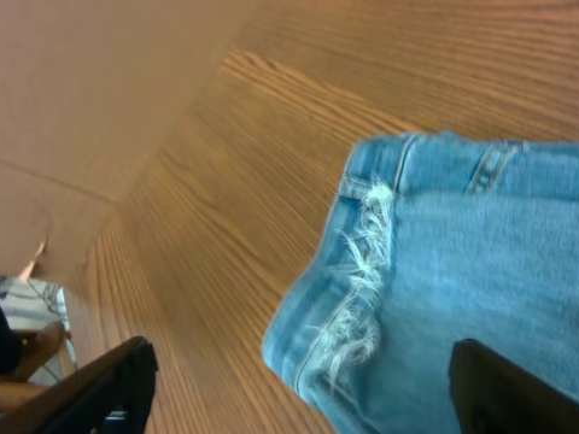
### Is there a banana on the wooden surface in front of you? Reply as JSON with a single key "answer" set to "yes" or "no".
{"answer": "no"}

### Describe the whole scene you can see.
A piece of blue denim clothing with a pale, frayed patch lies on a brown wood-grain surface. Dark, blurry gripper fingers show at the bottom of the view. To the left, past the edge of the surface, there is a plain beige-grey area and a bit of background clutter.

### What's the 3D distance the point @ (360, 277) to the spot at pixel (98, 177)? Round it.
~44cm

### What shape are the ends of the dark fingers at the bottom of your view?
Rounded

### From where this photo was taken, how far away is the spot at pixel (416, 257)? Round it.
~22cm

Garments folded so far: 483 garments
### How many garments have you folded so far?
483 garments

